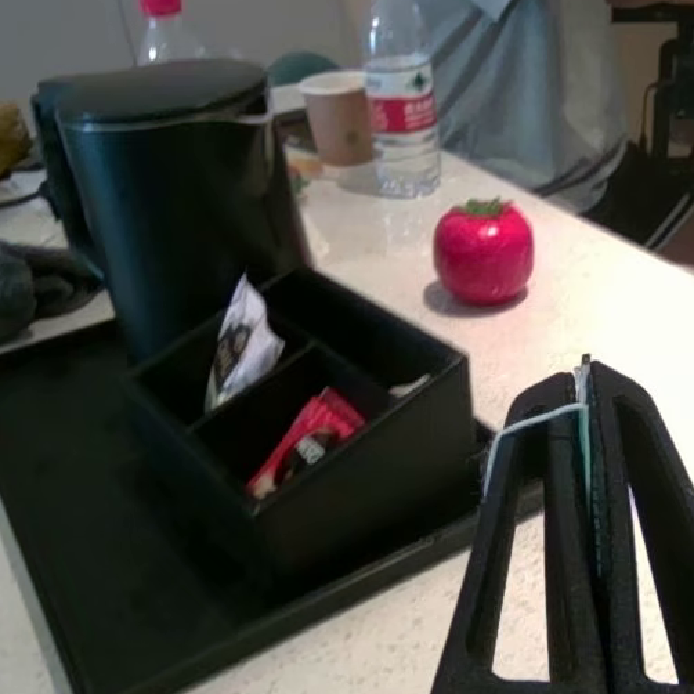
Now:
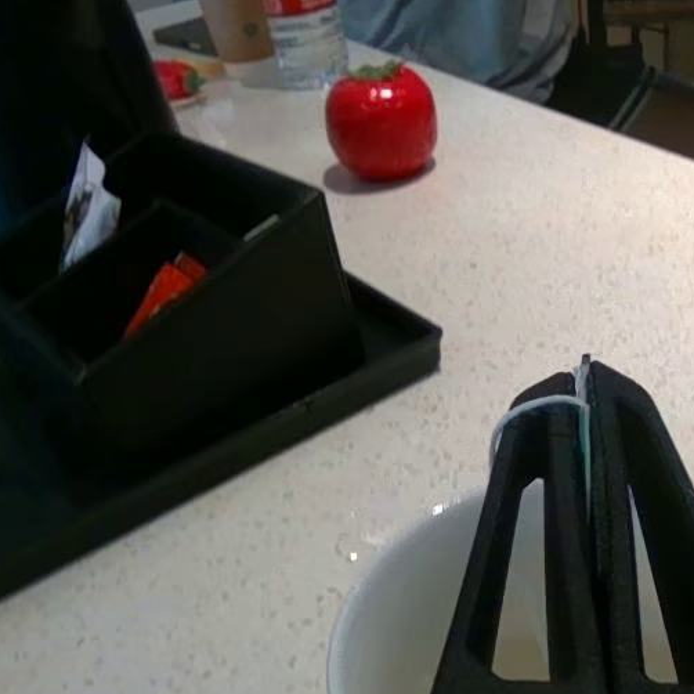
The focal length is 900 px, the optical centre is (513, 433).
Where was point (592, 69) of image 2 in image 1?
[648, 176]
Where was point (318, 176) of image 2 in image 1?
[418, 294]
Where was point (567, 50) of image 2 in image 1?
[623, 153]
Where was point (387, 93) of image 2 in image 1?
[494, 231]
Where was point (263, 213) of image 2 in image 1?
[413, 369]
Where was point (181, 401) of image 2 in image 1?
[330, 531]
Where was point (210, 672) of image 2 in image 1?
out of view
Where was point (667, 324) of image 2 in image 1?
out of view
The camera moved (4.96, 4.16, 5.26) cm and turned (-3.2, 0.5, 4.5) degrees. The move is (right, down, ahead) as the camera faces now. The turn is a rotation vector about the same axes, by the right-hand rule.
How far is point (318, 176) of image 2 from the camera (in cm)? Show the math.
In image 1: (418, 294)
Lens distortion: small
With the camera's turn undone = (418, 294) rotated by (3.2, -0.5, -4.5) degrees = (396, 250)
Parallax in x = 396 - 318 = 78 px
Pixels from centre = 396 - 513 = -117 px
Depth = (focal length * move right - pixels from centre * move ahead) / parallax = (900 * 4.96 - (-117) * 5.26) / 78 = (4464 - (-615.42)) / 78 = 5079.42 / 78 = 65.1 cm
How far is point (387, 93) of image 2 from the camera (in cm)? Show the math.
In image 1: (494, 231)
Lens distortion: small
With the camera's turn undone = (494, 231) rotated by (3.2, -0.5, -4.5) degrees = (468, 180)
Parallax in y = 180 - 93 = 87 px
Pixels from centre = 180 - 433 = -253 px
Depth = (focal length * move down - pixels from centre * move ahead) / parallax = (900 * 4.16 - (-253) * 5.26) / 87 = (3744 - (-1330.78)) / 87 = 5074.78 / 87 = 58.3 cm
